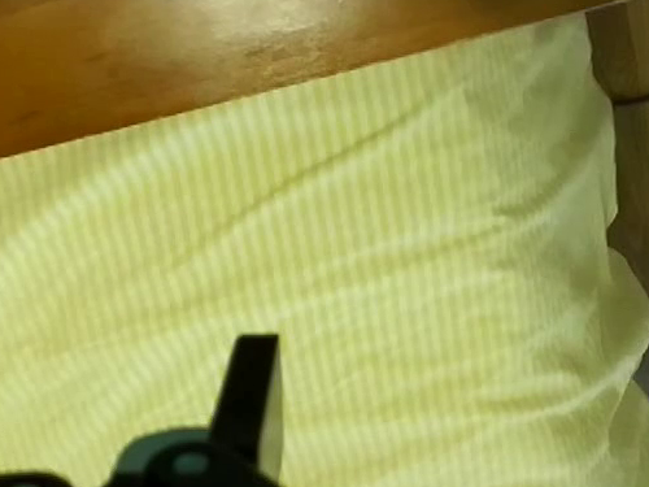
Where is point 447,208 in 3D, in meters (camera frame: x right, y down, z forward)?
(0.065, -0.018, 0.501)

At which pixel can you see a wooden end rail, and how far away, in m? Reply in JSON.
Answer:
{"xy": [110, 39], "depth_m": 0.373}

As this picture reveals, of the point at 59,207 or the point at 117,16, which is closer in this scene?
the point at 117,16

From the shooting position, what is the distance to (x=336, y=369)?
0.539 meters

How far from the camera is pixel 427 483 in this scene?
581 mm

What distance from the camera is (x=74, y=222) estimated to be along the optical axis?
49.9 centimetres

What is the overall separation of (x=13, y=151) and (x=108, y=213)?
0.106 meters

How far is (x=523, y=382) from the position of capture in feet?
1.805

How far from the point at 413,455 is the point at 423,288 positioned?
11.7cm

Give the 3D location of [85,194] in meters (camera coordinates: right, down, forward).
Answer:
(-0.122, -0.025, 0.491)

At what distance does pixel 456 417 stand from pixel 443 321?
2.65 inches

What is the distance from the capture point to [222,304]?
0.523 meters

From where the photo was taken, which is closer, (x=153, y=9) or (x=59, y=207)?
(x=153, y=9)

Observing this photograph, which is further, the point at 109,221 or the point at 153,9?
the point at 109,221

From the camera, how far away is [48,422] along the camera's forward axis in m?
0.577

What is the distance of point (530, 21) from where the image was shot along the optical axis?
1.181 ft

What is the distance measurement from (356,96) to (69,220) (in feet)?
0.530

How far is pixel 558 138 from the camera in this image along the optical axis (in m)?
0.588
